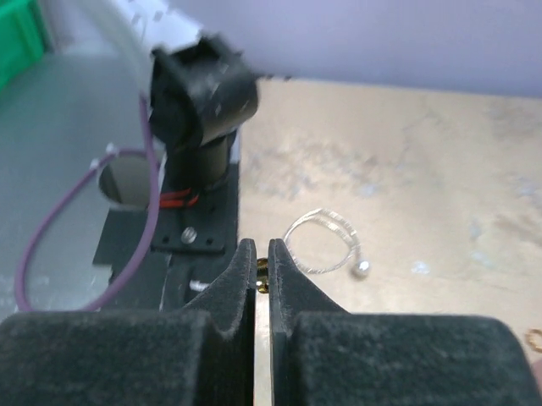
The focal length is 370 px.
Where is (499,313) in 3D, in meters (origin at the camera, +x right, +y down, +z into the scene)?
(0.210, 0.102, 0.335)

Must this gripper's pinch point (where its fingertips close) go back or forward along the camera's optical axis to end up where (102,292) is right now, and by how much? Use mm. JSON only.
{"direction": "forward", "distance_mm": 154}

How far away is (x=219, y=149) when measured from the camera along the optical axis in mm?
353

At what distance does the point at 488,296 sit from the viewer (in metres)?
0.346

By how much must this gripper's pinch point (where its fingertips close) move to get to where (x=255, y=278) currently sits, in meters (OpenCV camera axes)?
(-0.001, 0.004, -0.047)

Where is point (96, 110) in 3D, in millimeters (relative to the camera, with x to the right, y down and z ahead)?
(-222, -118, 465)

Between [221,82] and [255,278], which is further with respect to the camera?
[221,82]

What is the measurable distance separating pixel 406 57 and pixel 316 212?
0.377m

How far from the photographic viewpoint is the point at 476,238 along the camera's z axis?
0.393 m

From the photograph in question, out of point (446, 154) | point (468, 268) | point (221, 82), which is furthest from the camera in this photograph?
point (446, 154)

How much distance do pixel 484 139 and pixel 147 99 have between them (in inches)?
17.88

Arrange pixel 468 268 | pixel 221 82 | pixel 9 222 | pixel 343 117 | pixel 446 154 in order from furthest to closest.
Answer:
pixel 343 117 > pixel 446 154 > pixel 468 268 > pixel 9 222 > pixel 221 82

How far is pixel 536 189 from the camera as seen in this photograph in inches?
18.00

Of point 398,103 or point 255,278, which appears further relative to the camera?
point 398,103

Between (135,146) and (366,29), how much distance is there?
0.398 meters

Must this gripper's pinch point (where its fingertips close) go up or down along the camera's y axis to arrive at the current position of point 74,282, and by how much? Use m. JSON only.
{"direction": "down", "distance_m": 0.050}

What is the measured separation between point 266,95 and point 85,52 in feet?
0.936

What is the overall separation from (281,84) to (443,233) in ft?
1.060

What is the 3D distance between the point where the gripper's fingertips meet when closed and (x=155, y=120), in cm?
20.6

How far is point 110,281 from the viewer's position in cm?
31.2

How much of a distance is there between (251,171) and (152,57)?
17.5 centimetres

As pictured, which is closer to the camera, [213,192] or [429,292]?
[429,292]

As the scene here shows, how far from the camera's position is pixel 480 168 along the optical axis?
1.556 ft

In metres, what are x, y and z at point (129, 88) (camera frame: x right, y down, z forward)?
(-0.194, -0.158, 0.503)

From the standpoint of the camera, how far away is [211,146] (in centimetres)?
34.1

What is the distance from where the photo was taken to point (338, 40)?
588 millimetres

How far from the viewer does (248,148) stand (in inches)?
17.95
